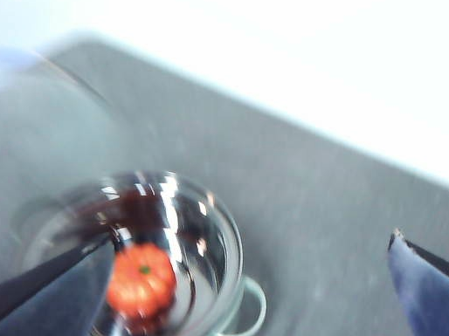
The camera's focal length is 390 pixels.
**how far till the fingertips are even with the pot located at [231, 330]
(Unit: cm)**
around 20.5 centimeters

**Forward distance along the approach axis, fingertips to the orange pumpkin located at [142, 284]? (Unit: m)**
around 0.245 meters

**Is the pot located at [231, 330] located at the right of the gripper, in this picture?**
no

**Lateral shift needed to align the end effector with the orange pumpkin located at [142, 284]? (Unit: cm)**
left: 12.0 centimeters

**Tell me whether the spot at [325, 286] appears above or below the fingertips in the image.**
below

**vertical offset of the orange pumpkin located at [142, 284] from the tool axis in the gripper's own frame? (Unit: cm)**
down: 20.7 centimeters

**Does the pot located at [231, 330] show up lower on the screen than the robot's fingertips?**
yes

